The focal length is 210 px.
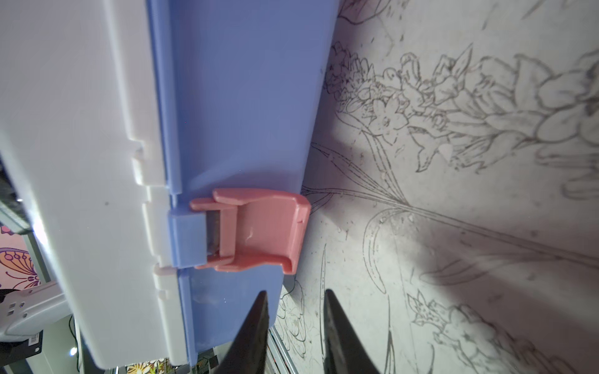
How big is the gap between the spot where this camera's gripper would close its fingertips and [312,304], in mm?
102

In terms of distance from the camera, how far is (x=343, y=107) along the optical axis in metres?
0.130

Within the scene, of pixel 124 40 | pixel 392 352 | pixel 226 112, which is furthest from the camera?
pixel 392 352

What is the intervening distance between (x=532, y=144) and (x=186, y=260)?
14.1cm

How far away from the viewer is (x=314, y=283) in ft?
0.586

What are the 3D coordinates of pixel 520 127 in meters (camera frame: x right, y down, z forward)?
(0.074, -0.017, 0.068)

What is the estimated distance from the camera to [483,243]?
7.9 cm

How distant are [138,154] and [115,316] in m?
0.097

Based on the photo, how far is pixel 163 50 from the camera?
0.069 m

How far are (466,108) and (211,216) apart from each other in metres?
0.116

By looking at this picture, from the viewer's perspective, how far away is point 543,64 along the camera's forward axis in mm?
63

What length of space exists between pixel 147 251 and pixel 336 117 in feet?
0.418

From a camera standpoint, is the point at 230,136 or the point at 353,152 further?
the point at 353,152

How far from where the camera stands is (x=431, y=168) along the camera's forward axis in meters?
0.092

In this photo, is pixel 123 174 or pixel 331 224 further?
pixel 331 224

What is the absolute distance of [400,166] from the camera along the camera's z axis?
4.08 inches

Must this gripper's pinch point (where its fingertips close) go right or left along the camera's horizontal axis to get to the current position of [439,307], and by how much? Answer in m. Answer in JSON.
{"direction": "right", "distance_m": 0.065}

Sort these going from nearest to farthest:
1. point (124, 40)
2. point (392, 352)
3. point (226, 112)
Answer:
1. point (124, 40)
2. point (226, 112)
3. point (392, 352)

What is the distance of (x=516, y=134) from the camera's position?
6.9 centimetres

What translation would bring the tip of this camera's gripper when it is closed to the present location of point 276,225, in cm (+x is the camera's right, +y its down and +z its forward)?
(-1.0, -2.9, 2.0)

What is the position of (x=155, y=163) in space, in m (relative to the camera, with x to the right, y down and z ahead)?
(-0.055, -0.007, 0.084)

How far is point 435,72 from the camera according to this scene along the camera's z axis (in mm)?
87

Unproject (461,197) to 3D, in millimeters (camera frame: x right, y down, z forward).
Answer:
(67, 5, 84)

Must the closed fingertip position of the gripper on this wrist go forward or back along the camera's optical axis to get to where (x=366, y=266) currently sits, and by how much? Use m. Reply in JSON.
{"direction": "forward", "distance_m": 0.033}

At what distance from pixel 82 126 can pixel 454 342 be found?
0.167 meters

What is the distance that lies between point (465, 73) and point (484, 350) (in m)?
0.100

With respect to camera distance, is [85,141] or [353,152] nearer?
[85,141]
